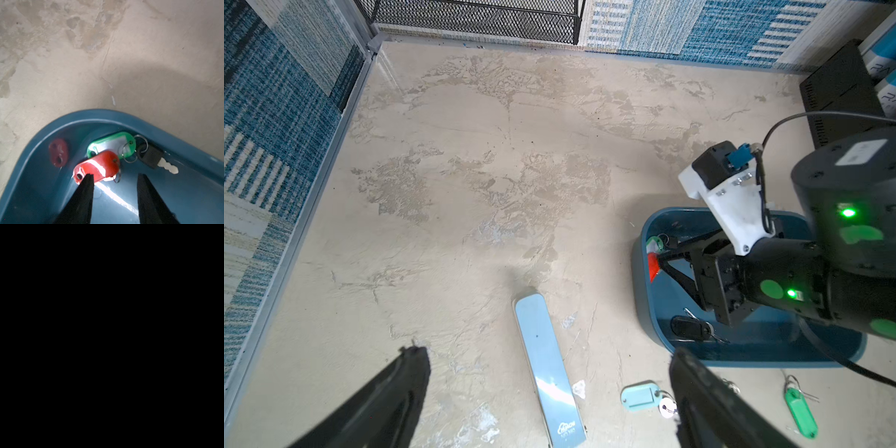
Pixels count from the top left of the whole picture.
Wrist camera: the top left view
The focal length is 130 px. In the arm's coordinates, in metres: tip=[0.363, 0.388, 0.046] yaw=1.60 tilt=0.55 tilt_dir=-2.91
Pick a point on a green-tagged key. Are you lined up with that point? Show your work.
Green-tagged key: pixel (111, 144)
Going straight down, the gripper lands at: (118, 171)
Error right in the picture ≈ -0.008 m
Error up in the picture ≈ 0.022 m
Picture right, in the arm's axes = (cos(yaw), sin(yaw)) = (cos(1.60), sin(1.60)) = (-0.029, 1.000)
Picture up, in the arm's axes = (-sin(yaw), cos(yaw)) = (-1.000, -0.029)
Move = error right × picture right + error up × picture up = -0.008 × (-0.029, 1.000) + 0.022 × (-1.000, -0.029) = (-0.022, -0.009) m
Target = tip + move = (0.363, 0.388) + (-0.022, -0.009) = (0.341, 0.379) m
Length of the move = √((-0.022)² + (-0.009)²) = 0.024 m
Lined up (within 0.02 m)? 0.024 ≥ 0.02, so no
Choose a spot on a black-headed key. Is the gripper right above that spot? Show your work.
Black-headed key: pixel (152, 156)
Going straight down, the gripper lands at: (118, 171)
Error right in the picture ≈ 0.029 m
Error up in the picture ≈ 0.014 m
Picture right, in the arm's axes = (cos(yaw), sin(yaw)) = (cos(1.60), sin(1.60)) = (-0.029, 1.000)
Picture up, in the arm's axes = (-sin(yaw), cos(yaw)) = (-1.000, -0.029)
Move = error right × picture right + error up × picture up = 0.029 × (-0.029, 1.000) + 0.014 × (-1.000, -0.029) = (-0.015, 0.029) m
Target = tip + move = (0.363, 0.388) + (-0.015, 0.029) = (0.348, 0.417) m
Length of the move = √((-0.015)² + 0.029²) = 0.033 m
Lined up (within 0.02 m)? 0.033 ≥ 0.02, so no
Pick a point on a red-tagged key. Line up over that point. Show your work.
Red-tagged key: pixel (97, 168)
Going straight down, the gripper lands at: (118, 171)
Error right in the picture ≈ -0.020 m
Error up in the picture ≈ 0.002 m
Picture right, in the arm's axes = (cos(yaw), sin(yaw)) = (cos(1.60), sin(1.60)) = (-0.029, 1.000)
Picture up, in the arm's axes = (-sin(yaw), cos(yaw)) = (-1.000, -0.029)
Move = error right × picture right + error up × picture up = -0.020 × (-0.029, 1.000) + 0.002 × (-1.000, -0.029) = (-0.001, -0.020) m
Target = tip + move = (0.363, 0.388) + (-0.001, -0.020) = (0.362, 0.368) m
Length of the move = √((-0.001)² + (-0.020)²) = 0.02002 m
Lined up to begin with (within 0.02 m)? 0.02002 ≥ 0.02, so no
